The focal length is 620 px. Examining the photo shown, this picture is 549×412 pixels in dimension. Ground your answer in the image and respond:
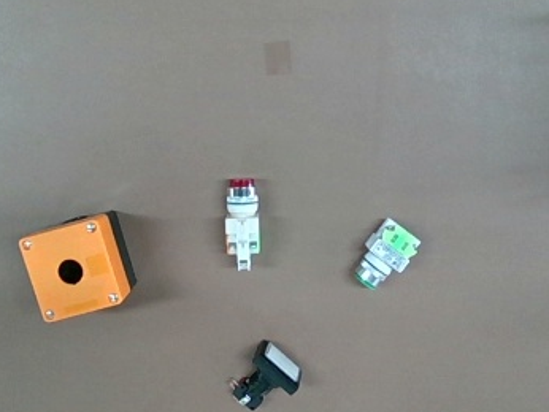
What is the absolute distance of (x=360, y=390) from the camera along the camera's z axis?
0.61 meters

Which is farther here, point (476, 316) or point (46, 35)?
point (476, 316)

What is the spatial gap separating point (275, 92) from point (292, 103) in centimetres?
1.9

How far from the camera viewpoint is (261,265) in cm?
59.0

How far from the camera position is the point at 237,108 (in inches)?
22.42

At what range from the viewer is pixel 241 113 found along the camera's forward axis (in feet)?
1.87

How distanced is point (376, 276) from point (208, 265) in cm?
15.9

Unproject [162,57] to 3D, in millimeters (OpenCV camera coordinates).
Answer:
(-102, -136, 562)

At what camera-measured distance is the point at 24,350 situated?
23.60 inches

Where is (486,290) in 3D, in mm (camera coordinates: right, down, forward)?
(206, 82, 597)

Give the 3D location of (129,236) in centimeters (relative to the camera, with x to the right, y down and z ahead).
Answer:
(-13.8, 2.9, 58.5)

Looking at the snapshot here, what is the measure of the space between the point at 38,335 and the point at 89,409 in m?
0.09

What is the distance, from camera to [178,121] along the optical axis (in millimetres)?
571

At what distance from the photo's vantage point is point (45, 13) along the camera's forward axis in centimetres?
55.5

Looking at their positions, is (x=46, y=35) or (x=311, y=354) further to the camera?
(x=311, y=354)

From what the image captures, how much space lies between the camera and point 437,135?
0.58 m

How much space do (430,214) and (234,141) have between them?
0.653 ft

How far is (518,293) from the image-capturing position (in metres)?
0.60

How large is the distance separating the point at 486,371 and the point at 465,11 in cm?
34.8

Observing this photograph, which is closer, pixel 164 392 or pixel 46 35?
pixel 46 35

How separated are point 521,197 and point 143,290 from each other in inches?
14.66
